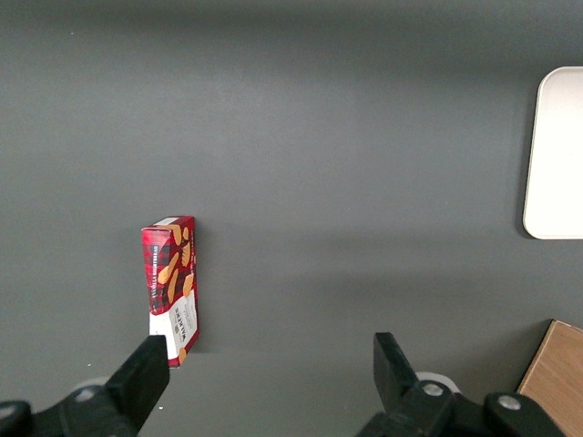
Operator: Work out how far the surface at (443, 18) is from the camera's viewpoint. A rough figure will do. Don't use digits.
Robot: fifty centimetres
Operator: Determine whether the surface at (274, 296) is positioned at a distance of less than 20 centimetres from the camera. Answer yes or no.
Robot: no
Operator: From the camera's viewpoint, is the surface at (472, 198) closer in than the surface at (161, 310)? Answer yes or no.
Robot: no
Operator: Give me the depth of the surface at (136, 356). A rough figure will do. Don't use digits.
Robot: twelve centimetres
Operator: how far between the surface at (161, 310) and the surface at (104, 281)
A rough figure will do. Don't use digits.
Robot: sixteen centimetres
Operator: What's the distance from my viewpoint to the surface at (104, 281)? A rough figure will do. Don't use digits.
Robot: fifty-five centimetres
